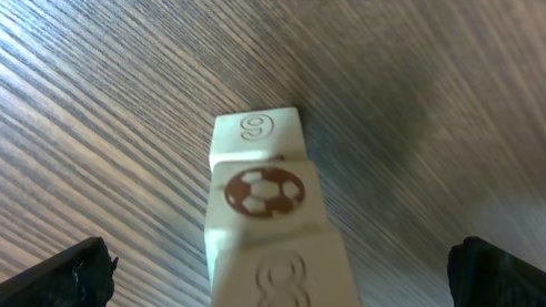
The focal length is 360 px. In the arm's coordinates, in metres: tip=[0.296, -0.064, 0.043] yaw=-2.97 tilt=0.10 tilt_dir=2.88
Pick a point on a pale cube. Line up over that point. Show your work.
Pale cube: pixel (266, 202)
Going straight down, the gripper lands at: (271, 147)
Offset right in the picture ≈ -0.004 m
Offset up in the picture ≈ 0.015 m (measured parallel to the ground, though from here the point appears below the landing spot)
Picture right, in the arm's axes = (cos(yaw), sin(yaw)) = (cos(-2.97), sin(-2.97)) = (-0.985, -0.171)
Picture up, in the arm's axes = (-sin(yaw), cos(yaw)) = (0.171, -0.985)
Move = offset right × picture right + offset up × picture up = -0.004 × (-0.985, -0.171) + 0.015 × (0.171, -0.985) = (0.007, -0.014) m
New position = tip + move = (0.296, -0.064) + (0.007, -0.014) = (0.303, -0.078) m
Distance to move = √(0.007² + (-0.014)²) = 0.016 m
Lined up before moving (within 0.02 m)? 0.016 < 0.02, so yes
